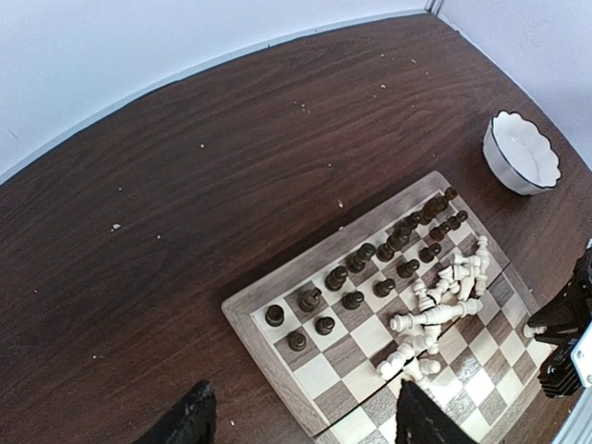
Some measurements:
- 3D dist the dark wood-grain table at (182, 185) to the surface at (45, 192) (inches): 7.7
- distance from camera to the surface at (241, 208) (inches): 13.4
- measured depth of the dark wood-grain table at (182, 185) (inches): 13.7
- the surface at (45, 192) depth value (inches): 12.9
